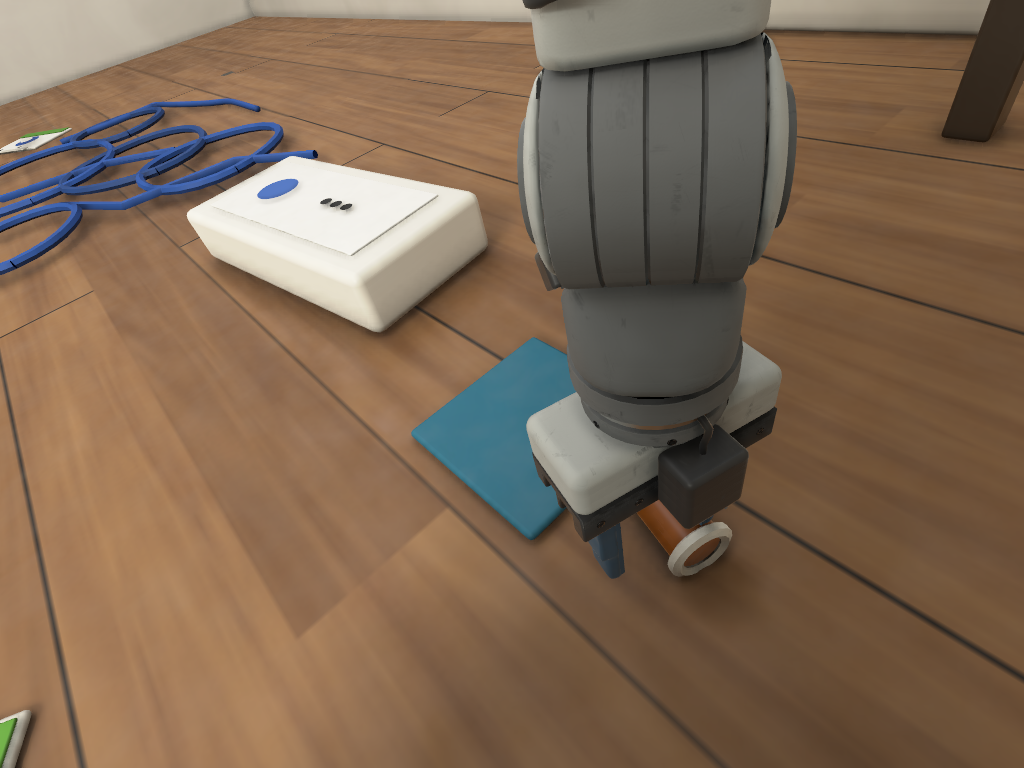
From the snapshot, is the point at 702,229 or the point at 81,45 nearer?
the point at 702,229

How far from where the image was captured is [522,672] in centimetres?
32.8

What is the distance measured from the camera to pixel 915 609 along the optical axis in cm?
31.1

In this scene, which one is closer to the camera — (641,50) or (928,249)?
(641,50)

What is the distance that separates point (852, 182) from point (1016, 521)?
45.4cm

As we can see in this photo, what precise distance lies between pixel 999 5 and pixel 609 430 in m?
0.722

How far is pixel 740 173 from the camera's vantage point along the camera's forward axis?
5.14 inches

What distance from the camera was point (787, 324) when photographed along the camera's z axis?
0.492 m

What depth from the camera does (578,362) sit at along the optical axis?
19.4cm

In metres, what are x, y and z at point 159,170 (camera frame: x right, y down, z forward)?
(-0.750, -0.454, 1.128)

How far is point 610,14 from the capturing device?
12.5 cm

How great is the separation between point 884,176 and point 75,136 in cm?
192.7

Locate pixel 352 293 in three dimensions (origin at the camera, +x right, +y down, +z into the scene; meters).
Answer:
(-0.169, -0.096, 0.563)

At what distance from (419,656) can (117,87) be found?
8.720ft

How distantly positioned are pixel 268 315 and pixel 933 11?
1.157m

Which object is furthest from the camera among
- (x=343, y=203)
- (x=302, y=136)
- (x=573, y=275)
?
(x=302, y=136)

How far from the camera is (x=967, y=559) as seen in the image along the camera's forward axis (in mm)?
325

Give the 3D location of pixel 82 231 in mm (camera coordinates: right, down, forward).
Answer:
(-831, -295, 1026)

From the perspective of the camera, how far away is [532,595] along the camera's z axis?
0.361m

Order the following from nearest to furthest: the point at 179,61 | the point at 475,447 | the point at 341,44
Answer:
the point at 475,447, the point at 341,44, the point at 179,61

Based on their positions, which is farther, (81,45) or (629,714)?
(81,45)

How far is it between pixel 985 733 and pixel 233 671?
1.446 ft

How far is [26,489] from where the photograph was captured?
0.535m
